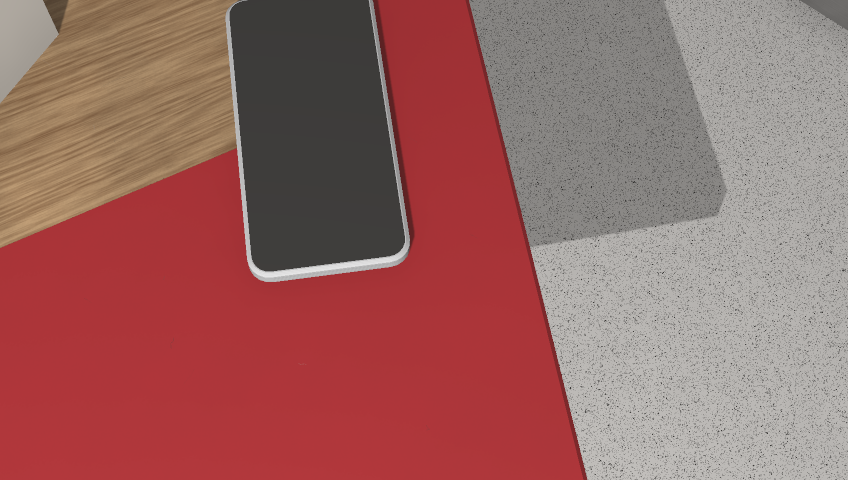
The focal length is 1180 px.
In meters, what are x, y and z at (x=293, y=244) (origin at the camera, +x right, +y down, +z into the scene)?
(-0.054, 0.002, 0.491)

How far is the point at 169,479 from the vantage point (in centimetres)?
45.8

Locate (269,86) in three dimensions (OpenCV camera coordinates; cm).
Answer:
(-6.9, -6.8, 52.4)

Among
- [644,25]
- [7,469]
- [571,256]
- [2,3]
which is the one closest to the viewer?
[7,469]

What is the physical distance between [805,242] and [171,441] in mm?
1132

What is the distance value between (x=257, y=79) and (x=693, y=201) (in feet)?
3.359

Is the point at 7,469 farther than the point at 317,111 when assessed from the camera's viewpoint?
No

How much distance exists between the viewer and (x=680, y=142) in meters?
1.499

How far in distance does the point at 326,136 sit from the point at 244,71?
0.050 meters

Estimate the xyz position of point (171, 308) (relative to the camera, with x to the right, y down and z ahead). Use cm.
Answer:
(-10.5, 2.8, 48.8)

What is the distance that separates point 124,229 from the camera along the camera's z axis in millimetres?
503

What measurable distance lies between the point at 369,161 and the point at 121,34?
0.137m

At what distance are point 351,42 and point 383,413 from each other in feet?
0.565

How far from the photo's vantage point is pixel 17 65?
0.527m

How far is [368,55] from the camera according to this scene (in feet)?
1.743

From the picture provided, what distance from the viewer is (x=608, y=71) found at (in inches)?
60.75

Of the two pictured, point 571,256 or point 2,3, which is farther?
point 571,256

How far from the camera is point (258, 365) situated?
478 mm

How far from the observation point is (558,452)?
1.522 feet

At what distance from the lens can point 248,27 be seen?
537 millimetres

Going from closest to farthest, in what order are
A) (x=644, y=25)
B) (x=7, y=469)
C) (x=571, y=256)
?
(x=7, y=469) < (x=571, y=256) < (x=644, y=25)

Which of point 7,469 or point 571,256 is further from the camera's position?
point 571,256

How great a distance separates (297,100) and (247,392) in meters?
0.133
